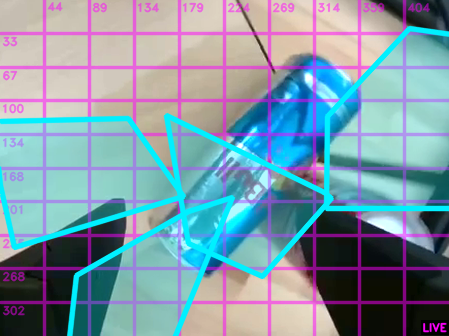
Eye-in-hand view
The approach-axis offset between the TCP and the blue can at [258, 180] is 0.071 m.
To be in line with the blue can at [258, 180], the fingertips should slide 0.031 m right.
